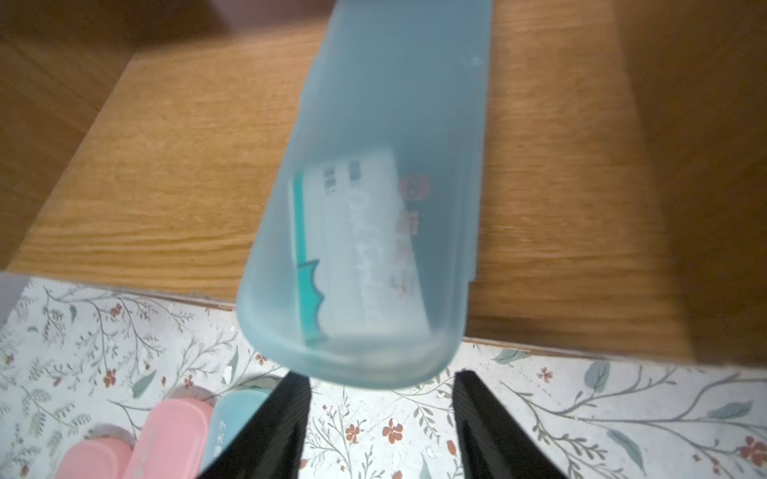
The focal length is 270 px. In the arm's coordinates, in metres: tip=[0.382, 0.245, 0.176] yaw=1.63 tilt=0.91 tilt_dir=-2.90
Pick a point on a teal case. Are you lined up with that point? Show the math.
Teal case: at (373, 207)
Where the gripper would land if lowered straight down: (381, 389)
Error right in the image ≈ 0.005 m, after correcting for the viewing angle (in raw pixels, the point is left of the landing spot)
Error up in the image ≈ 0.051 m
Image right, in the arm's axes = (cos(yaw), sin(yaw)) = (cos(1.63), sin(1.63)) = (-0.059, 0.998)
Image up, in the arm's axes = (-sin(yaw), cos(yaw)) = (-0.998, -0.059)
Move = error right · image right + error up · image up = 0.005 · (-0.059, 0.998) + 0.051 · (-0.998, -0.059) = (-0.051, 0.002) m
New position = tip + move = (0.382, 0.245) + (-0.051, 0.002) = (0.331, 0.247) m
Length of the move = √((-0.051)² + 0.002²) = 0.051 m
Lined up (within 0.02 m)? 0.051 ≥ 0.02, so no
